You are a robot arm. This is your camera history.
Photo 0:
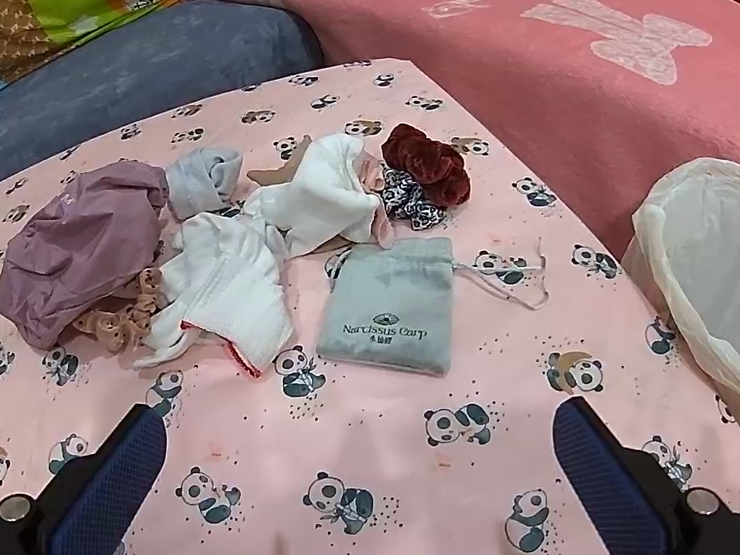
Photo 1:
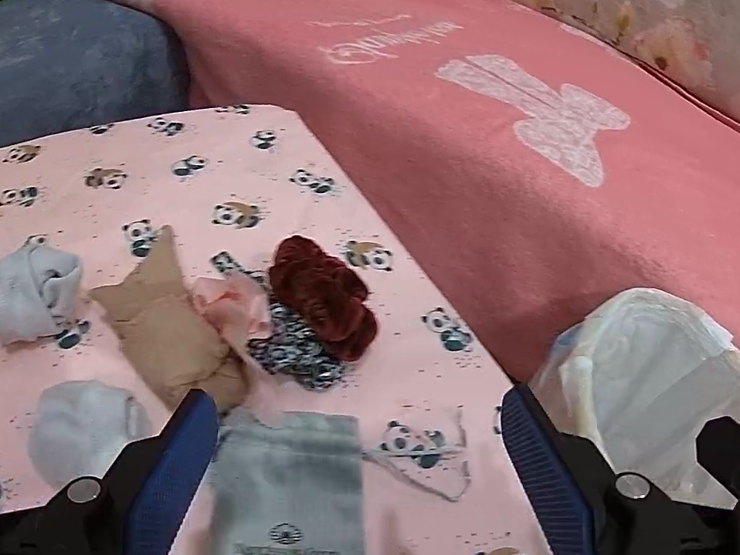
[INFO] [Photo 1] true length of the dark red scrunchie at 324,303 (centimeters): 8
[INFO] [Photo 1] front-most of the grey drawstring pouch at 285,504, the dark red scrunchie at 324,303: grey drawstring pouch
